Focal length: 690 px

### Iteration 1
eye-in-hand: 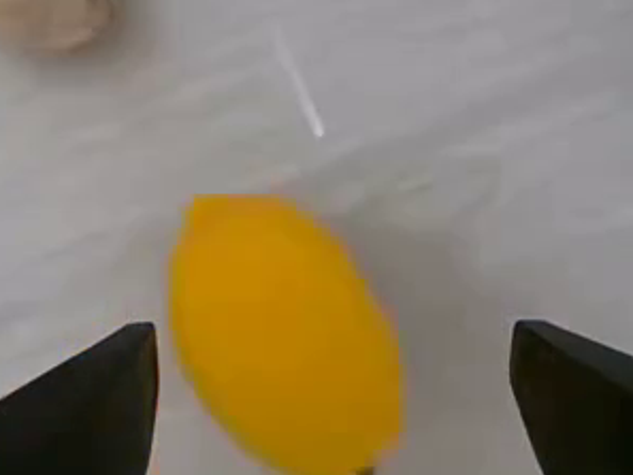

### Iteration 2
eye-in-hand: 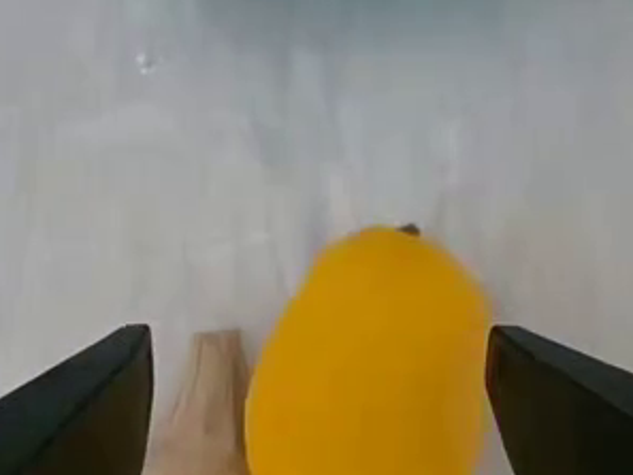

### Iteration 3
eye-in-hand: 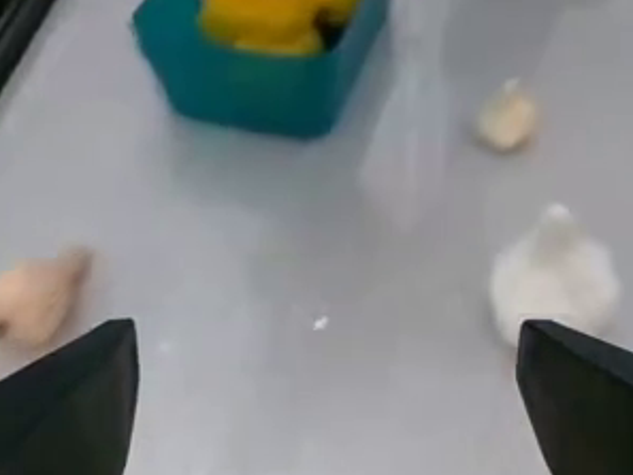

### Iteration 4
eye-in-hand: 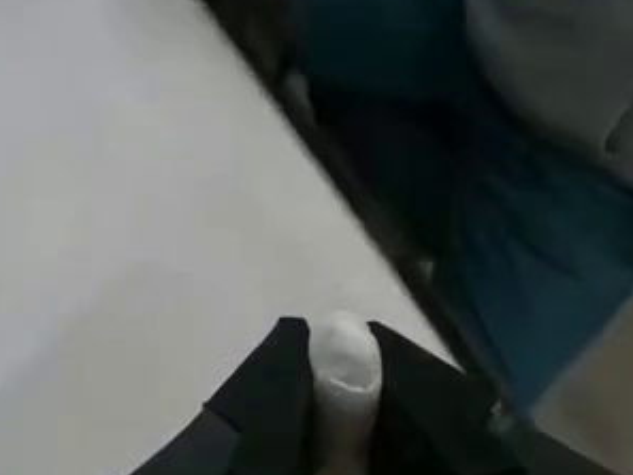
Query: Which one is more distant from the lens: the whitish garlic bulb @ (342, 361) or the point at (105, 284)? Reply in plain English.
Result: It's the point at (105, 284).
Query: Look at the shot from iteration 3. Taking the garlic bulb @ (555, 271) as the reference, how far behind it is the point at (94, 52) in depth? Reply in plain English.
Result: Something like 7.3 inches.
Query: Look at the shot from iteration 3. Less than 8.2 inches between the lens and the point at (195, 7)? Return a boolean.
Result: False
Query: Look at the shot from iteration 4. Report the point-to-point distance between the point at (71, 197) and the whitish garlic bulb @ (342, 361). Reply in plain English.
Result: Best guess: 7.5 inches.
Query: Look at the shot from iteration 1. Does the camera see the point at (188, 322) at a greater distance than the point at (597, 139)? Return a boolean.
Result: False
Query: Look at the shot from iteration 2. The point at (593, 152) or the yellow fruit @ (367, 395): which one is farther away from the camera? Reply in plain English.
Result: That's the point at (593, 152).
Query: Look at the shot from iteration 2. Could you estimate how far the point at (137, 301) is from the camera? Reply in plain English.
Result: The point at (137, 301) sits about 7.0 inches away.
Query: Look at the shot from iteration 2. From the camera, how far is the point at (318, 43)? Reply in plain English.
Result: The depth is 7.0 inches.
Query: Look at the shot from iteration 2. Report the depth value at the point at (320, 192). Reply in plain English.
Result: The depth is 6.8 inches.
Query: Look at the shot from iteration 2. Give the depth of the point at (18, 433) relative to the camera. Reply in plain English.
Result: That's 2.6 inches.
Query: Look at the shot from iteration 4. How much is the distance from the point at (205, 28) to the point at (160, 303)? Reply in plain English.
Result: 5.1 inches or so.
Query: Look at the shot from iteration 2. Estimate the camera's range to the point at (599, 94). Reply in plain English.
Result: Approximately 6.5 inches.
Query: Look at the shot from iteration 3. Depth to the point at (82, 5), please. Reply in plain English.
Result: 20.6 inches or so.
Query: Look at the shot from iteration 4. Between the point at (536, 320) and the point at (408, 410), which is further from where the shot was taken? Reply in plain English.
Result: The point at (536, 320) is the farther one.
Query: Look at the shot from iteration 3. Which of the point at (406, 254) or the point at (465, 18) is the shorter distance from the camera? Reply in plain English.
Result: The point at (406, 254) is the nearer one.
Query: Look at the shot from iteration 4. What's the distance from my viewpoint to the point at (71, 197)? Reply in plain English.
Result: Roughly 9.9 inches from the viewpoint.
